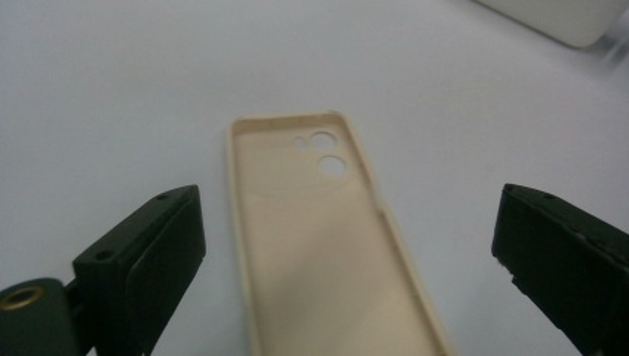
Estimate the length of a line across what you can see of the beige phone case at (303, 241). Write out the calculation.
True size ≈ 8.6 cm
Edge pixels: (239, 251), (395, 229)
Apparent size = √((395 - 239)² + (251 - 229)²) = 158 px
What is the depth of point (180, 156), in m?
0.197
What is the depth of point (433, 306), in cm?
16.1
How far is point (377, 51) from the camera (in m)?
0.298
